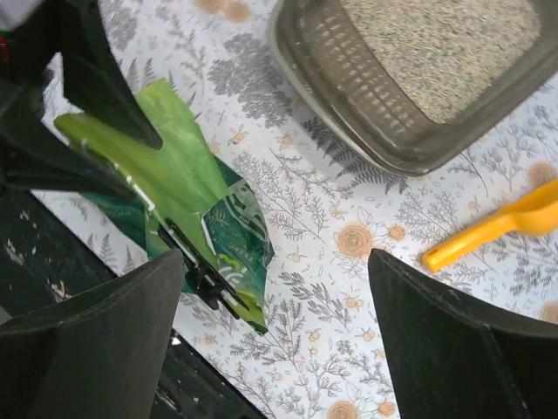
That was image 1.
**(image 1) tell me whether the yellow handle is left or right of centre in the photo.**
right

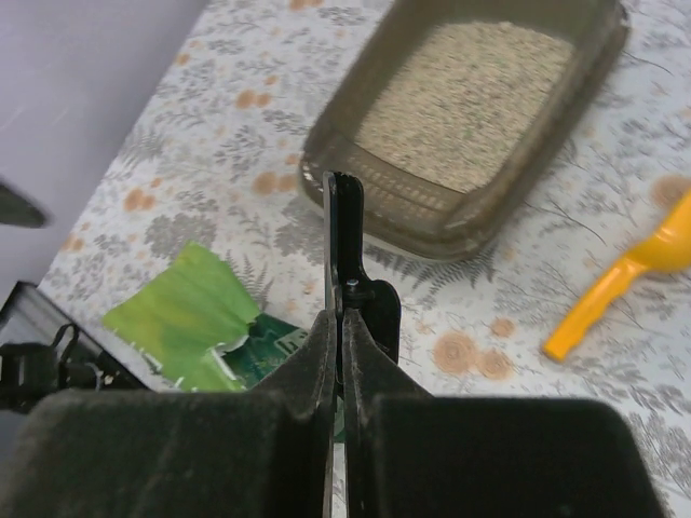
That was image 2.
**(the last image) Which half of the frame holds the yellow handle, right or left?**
right

